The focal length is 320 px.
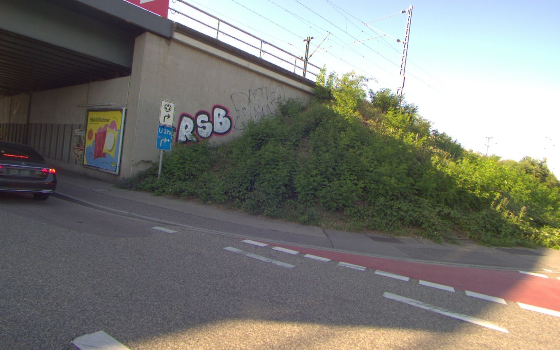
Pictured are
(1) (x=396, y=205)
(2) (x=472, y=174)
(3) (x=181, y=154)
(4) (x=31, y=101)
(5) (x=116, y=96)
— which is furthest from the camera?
(4) (x=31, y=101)

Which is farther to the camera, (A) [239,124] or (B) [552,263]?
(A) [239,124]

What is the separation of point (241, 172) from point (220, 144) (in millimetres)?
4229

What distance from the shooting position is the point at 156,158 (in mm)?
13370

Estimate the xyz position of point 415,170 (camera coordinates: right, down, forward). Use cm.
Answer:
(520, -18, 1222)

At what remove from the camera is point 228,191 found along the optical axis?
35.1ft

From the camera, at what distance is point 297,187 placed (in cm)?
1019

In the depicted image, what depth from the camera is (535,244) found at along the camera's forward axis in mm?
10534

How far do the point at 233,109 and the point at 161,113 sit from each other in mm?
4333

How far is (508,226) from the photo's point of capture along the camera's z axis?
34.4 feet

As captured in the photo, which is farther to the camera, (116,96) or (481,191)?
(116,96)

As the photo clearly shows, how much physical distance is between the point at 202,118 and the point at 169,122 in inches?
97.3

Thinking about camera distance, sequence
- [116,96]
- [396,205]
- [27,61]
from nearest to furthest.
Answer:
[396,205] → [116,96] → [27,61]

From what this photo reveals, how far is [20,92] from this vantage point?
85.9ft

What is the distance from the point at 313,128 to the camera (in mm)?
14656

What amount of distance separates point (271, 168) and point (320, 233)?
3.17 m

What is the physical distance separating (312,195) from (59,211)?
23.0ft

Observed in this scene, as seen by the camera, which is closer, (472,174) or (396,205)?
(396,205)

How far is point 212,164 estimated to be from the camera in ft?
43.2

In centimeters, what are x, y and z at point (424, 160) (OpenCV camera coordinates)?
(649, -65, 1428)

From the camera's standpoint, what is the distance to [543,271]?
24.3 feet

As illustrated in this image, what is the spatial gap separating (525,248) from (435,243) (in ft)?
10.8

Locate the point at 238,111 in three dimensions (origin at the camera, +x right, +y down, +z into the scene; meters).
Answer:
(-2.08, -3.09, 16.02)
